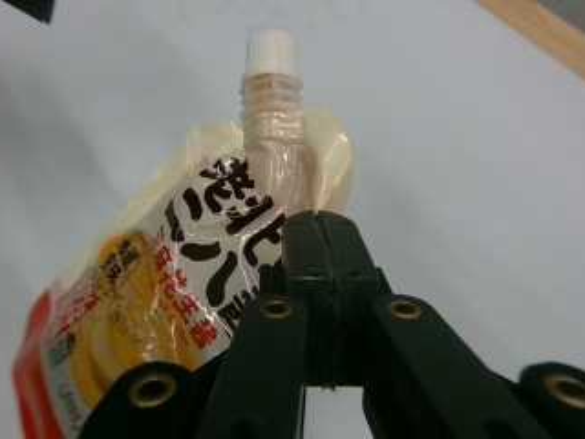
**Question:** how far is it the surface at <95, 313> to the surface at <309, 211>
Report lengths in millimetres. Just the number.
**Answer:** 84

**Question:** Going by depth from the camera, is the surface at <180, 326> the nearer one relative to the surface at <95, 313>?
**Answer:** Yes.

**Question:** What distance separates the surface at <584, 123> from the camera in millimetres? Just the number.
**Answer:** 267

